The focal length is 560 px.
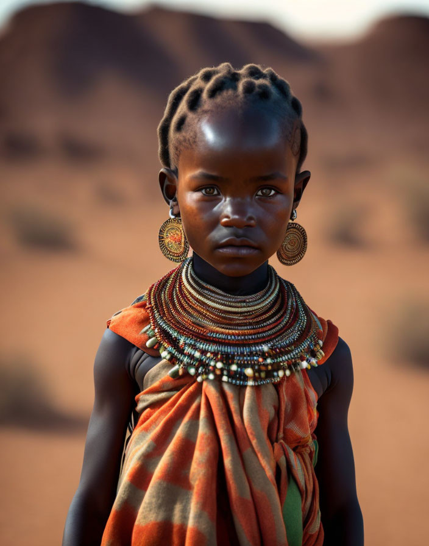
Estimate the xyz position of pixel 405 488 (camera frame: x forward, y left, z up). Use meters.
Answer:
(5.18, -1.76, -1.98)

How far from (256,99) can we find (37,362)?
21.0 feet

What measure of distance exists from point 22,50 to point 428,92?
37.1 feet

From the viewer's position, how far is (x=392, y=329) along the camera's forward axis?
26.3 feet

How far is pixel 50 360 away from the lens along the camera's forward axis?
717cm

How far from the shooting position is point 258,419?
1.37 meters

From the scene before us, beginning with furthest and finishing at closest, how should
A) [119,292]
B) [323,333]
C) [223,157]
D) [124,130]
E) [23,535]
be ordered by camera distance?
[124,130]
[119,292]
[23,535]
[323,333]
[223,157]

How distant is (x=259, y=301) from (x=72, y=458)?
4.58 m

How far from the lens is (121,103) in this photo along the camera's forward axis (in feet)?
48.5

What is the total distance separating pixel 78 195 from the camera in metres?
12.1

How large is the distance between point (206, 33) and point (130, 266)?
10147 mm

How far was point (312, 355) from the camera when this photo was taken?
60.4 inches

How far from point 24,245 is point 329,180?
6.70 meters

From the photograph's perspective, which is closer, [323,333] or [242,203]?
[242,203]

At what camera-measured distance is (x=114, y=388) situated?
1504mm

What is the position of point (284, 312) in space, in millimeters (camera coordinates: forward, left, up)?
(1571, -196, -111)

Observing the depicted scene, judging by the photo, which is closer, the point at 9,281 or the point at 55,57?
the point at 9,281

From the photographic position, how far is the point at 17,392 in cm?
675

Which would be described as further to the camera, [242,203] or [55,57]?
[55,57]

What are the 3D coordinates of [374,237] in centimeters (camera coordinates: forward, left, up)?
(1080, -307, 68)

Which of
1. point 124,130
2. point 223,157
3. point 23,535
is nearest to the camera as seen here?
point 223,157

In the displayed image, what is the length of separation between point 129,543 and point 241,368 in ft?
1.65

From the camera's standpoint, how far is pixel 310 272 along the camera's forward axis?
365 inches
